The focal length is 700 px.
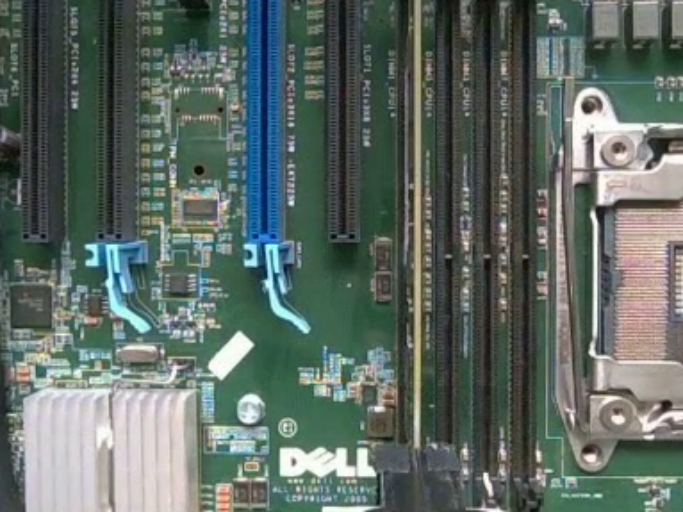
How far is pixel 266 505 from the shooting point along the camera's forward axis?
197mm

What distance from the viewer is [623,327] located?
187 millimetres

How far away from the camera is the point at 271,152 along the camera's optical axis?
18.6 cm

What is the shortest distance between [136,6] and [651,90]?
0.144 m

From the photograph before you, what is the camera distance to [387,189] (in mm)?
192

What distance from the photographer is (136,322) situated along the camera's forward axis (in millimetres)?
181

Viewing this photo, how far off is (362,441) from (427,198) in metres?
0.069

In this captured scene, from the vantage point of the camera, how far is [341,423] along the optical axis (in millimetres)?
196

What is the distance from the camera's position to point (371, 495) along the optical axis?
0.196 meters

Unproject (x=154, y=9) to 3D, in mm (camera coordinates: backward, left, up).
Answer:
(-194, 52, 69)

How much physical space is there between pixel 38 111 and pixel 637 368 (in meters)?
0.176

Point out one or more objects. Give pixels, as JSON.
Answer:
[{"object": "ram", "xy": [411, 218]}]

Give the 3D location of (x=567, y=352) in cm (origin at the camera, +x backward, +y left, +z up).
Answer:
(-18.9, -6.1, -2.6)

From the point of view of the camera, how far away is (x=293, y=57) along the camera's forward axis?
0.630ft

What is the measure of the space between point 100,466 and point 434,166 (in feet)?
0.393
